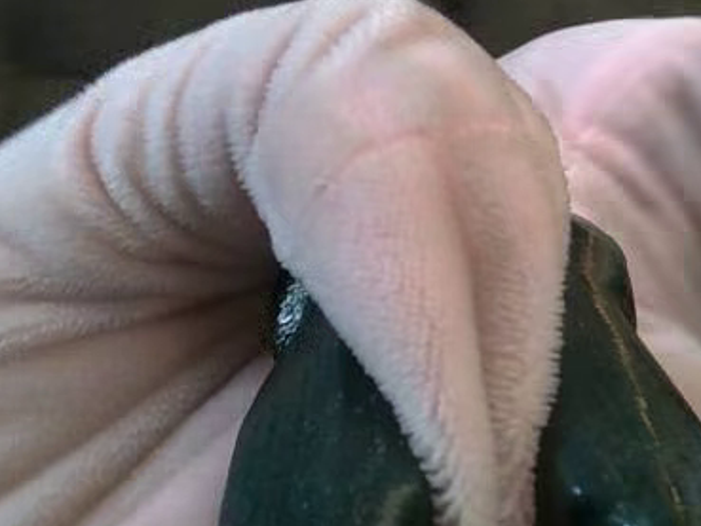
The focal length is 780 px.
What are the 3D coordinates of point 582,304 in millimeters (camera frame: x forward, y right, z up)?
(65, 20, -3)

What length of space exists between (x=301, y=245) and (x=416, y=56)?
0.021 m

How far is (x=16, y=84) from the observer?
0.552 metres

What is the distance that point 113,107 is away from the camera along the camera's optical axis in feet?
0.283

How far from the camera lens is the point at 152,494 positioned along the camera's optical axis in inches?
3.48

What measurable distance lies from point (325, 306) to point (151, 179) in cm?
2.8

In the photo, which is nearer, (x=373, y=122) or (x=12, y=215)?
(x=373, y=122)

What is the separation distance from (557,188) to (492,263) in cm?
1.2

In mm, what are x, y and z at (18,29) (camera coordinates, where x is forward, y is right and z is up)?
(536, -234, 165)

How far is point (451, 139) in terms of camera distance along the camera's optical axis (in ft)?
0.210

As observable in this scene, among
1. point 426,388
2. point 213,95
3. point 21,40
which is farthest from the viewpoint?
point 21,40

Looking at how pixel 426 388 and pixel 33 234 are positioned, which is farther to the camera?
pixel 33 234

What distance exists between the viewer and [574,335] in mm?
63

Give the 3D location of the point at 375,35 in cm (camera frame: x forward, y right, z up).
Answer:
(7.0, 0.2, 2.1)

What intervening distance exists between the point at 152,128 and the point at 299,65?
0.76 inches

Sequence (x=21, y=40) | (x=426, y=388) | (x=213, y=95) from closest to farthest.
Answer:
(x=426, y=388), (x=213, y=95), (x=21, y=40)

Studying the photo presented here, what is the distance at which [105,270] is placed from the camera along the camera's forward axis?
84 millimetres

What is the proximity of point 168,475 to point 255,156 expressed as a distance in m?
0.040

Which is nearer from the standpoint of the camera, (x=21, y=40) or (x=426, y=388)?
(x=426, y=388)

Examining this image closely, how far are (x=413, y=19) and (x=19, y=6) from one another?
1.762 ft

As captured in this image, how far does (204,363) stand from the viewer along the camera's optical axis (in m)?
0.095

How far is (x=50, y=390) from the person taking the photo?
87mm

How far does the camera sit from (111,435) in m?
0.090
